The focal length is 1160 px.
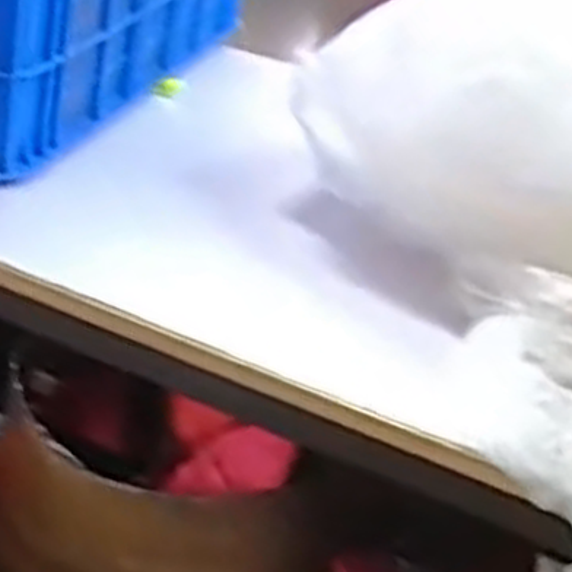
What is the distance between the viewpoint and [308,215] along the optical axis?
0.971 m

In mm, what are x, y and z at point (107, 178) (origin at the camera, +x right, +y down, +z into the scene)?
(-152, -91, 974)

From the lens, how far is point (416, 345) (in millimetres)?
790

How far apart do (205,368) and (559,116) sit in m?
0.314

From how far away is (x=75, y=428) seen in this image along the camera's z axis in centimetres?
104.3

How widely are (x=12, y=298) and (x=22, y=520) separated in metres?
0.289

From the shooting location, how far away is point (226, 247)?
37.55 inches

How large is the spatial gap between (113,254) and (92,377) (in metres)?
0.209

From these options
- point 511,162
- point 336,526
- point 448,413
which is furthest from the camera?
point 336,526

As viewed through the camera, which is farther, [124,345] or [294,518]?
[294,518]

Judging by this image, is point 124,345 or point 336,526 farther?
point 336,526

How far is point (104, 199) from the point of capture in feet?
3.143

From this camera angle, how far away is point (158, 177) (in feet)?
3.283

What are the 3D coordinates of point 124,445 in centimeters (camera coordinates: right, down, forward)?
(-14.9, 14.9, 106.5)

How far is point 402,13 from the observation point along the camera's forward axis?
2.911 ft

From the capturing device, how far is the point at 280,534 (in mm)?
954

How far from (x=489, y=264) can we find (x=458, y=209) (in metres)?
0.098

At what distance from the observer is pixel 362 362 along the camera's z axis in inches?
32.11

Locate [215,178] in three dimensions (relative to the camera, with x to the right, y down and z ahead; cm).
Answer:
(-6.3, -9.5, 102.1)

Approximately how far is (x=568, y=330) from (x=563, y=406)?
0.311 ft

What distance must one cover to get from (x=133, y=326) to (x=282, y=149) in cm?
34.2

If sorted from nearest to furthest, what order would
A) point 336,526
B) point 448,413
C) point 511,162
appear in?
point 448,413 < point 511,162 < point 336,526

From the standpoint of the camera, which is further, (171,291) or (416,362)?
(171,291)
